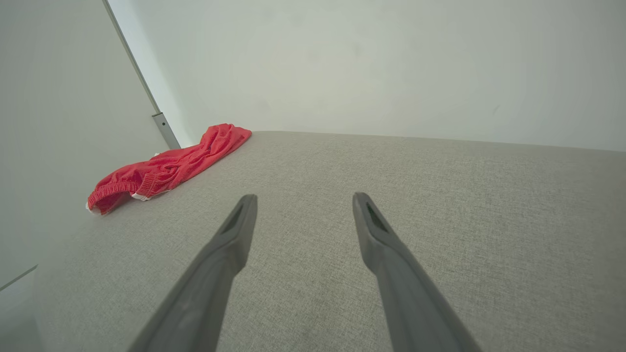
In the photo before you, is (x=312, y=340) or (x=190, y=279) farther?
(x=312, y=340)

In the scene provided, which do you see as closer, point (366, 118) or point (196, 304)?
point (196, 304)

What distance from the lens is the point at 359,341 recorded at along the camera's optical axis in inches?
5.81

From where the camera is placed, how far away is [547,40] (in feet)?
1.167

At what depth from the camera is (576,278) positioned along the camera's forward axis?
5.64 inches

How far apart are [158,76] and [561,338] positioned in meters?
1.272

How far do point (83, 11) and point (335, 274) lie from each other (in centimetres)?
114.8

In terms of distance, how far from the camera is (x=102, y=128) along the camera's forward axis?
32.21 inches

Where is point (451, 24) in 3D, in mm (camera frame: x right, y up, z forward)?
(239, 298, 411)

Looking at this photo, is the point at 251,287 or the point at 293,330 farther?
the point at 251,287

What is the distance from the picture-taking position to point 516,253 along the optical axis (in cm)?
16.7

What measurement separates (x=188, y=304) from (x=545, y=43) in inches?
22.15

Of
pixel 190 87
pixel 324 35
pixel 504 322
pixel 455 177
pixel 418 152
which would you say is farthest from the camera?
pixel 190 87

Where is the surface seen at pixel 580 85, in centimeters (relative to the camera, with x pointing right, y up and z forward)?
(42.2, 17.3, 35.9)

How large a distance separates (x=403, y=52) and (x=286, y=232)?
17.68 inches

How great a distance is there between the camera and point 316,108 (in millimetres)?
652

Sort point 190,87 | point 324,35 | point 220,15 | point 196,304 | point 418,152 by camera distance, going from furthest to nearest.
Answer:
point 190,87 → point 220,15 → point 324,35 → point 418,152 → point 196,304

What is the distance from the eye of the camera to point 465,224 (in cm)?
19.8

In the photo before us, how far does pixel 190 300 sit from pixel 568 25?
0.567 meters

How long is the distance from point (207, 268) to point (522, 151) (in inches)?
13.89

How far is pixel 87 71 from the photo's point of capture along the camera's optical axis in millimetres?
760

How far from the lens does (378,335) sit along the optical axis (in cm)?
14.7

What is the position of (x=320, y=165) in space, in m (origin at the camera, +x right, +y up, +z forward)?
(0.008, 0.042, 0.338)
